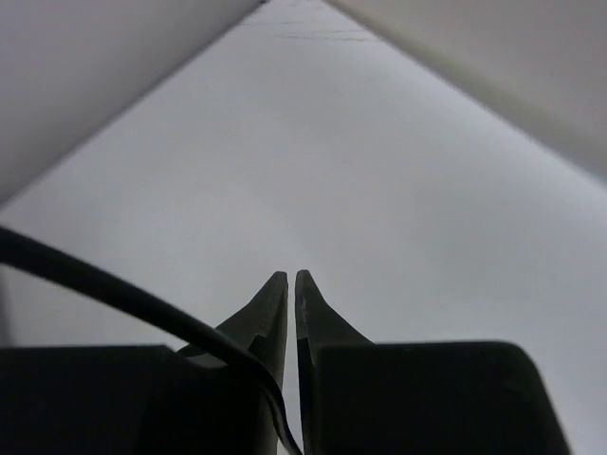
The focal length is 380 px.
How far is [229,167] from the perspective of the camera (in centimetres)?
55.0

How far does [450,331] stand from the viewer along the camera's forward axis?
0.362 m

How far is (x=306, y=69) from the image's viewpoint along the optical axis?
1.881ft

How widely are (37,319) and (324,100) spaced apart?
1.786ft

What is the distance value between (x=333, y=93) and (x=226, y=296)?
0.318 m

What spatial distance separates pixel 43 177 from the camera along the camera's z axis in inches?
28.08

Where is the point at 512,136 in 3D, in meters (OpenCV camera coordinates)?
(0.234, -0.106, 0.419)

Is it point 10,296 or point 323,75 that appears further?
point 10,296

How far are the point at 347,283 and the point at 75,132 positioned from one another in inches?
24.57

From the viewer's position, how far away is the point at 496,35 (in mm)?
430

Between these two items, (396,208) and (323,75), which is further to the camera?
(323,75)

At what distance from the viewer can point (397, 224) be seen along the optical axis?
425mm

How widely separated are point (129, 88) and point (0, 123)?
220mm

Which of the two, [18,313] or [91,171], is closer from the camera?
[18,313]

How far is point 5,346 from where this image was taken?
56.9cm

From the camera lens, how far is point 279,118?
0.553 m

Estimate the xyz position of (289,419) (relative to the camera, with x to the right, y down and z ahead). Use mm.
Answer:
(-2, 29, 57)

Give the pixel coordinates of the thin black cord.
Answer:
(114,284)
